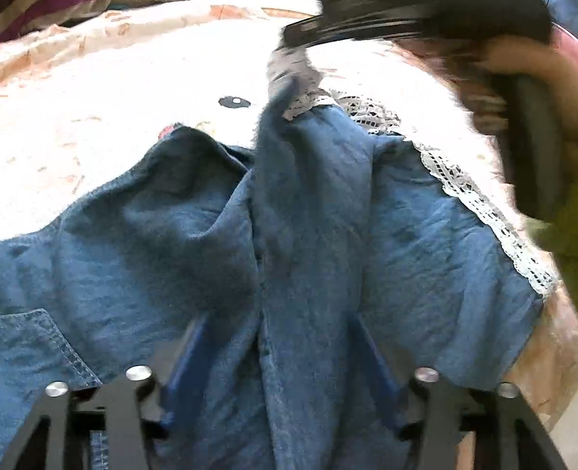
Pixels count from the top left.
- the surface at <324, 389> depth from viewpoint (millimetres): 110
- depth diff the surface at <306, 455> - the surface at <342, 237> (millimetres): -55
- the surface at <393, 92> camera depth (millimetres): 378
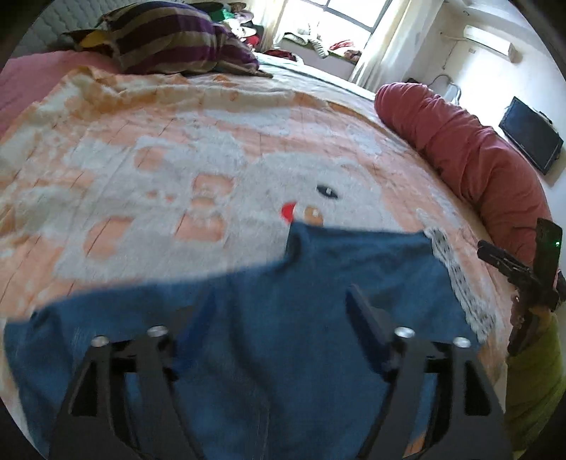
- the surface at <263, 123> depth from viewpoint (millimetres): 373
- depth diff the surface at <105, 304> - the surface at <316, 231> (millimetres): -98
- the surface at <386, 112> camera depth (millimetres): 697
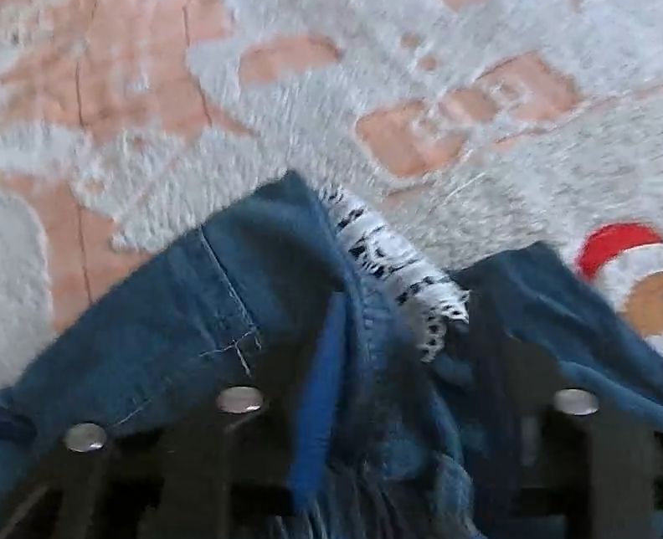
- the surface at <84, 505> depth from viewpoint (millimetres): 61
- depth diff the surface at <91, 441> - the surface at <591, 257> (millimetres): -98
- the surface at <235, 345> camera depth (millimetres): 132
